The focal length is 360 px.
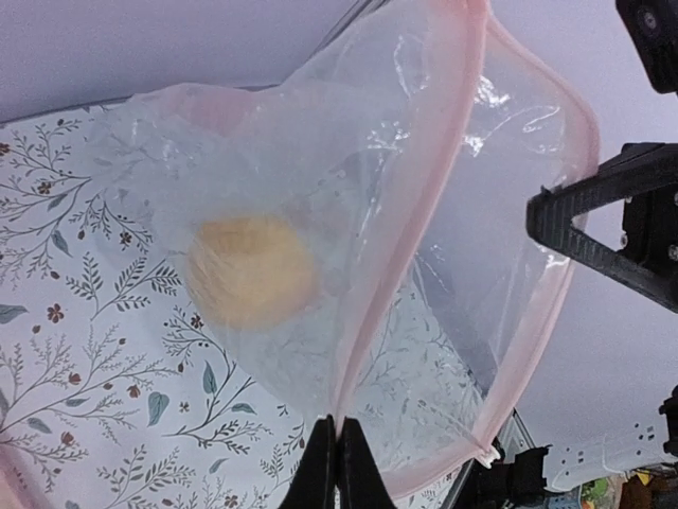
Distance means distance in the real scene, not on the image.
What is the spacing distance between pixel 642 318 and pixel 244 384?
24.25 inches

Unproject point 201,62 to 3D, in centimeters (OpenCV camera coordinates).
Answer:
(-19.4, -27.2, 45.1)

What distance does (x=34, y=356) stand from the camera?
0.22 m

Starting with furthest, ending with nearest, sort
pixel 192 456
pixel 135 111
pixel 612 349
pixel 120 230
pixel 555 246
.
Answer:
pixel 612 349
pixel 135 111
pixel 120 230
pixel 192 456
pixel 555 246

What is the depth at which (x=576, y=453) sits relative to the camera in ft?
1.14

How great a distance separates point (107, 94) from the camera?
1.246ft

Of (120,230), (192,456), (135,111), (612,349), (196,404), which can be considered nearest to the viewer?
(192,456)

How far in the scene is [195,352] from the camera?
327mm

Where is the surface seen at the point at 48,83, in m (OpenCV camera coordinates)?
(-0.328, -0.190, 0.291)

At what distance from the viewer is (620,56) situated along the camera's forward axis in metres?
0.35

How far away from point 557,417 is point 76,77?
0.98m

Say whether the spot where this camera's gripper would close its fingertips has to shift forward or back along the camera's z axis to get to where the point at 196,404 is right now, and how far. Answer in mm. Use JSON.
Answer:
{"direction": "forward", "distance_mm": 210}

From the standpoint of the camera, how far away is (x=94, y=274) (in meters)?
0.29

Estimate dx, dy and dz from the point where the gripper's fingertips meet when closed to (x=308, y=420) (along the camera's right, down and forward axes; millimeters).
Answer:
(-30, 136, 274)

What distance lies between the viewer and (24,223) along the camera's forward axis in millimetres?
258

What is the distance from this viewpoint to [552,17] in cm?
38.6

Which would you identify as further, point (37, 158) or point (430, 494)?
point (430, 494)

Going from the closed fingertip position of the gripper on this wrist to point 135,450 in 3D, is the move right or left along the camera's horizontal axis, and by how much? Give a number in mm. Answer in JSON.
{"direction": "left", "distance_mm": 174}

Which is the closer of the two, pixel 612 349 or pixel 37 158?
pixel 37 158

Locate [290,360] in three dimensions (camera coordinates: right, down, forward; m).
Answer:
(-0.048, 0.119, 0.375)

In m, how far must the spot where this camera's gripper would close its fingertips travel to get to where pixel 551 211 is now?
0.10

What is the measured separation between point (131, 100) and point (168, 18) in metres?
0.12

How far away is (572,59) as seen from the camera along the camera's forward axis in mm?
396

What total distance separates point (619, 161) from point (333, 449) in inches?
5.76

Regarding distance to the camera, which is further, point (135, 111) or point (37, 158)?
point (135, 111)

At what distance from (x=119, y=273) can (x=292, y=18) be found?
0.44 m

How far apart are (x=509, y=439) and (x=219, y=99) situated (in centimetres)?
80.2
